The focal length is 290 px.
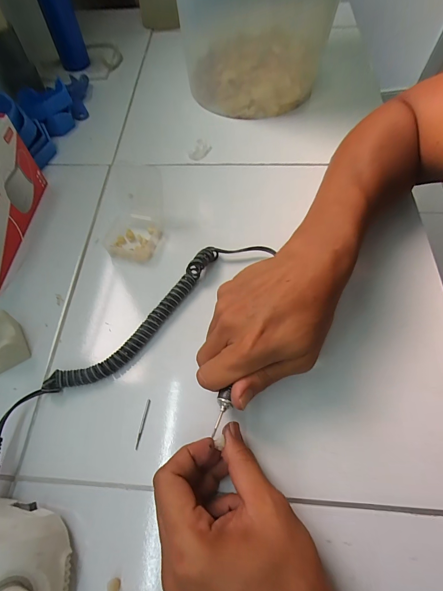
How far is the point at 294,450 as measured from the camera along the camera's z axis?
24.2cm

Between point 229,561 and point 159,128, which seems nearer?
point 229,561

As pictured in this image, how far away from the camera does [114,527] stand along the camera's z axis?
209mm

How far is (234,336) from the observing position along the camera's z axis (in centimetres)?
22.4

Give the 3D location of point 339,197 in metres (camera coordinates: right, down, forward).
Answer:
(0.106, -0.085, 0.287)

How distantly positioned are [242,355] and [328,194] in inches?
7.23

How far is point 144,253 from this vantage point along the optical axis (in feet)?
1.154

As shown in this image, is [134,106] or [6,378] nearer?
[6,378]

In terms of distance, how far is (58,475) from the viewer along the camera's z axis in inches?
8.94

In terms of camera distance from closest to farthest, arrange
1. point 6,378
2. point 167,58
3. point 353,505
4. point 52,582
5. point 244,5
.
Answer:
point 52,582 → point 353,505 → point 6,378 → point 244,5 → point 167,58

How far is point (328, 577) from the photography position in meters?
0.192

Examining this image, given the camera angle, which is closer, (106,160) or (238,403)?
(238,403)

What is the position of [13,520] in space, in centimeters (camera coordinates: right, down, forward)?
(-14.3, 15.4, 17.6)

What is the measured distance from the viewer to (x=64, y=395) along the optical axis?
262 mm

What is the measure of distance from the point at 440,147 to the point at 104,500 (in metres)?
0.434

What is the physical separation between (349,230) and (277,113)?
1.075ft

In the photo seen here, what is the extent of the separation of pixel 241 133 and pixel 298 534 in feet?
1.794

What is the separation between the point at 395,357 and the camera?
295mm

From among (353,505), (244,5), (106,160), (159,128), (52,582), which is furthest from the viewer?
(159,128)

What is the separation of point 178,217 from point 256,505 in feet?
1.041

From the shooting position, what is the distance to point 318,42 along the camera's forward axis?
580 millimetres

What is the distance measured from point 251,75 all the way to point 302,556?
62.3 centimetres

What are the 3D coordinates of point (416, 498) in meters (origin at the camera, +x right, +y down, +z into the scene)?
(0.154, 0.163, 0.223)
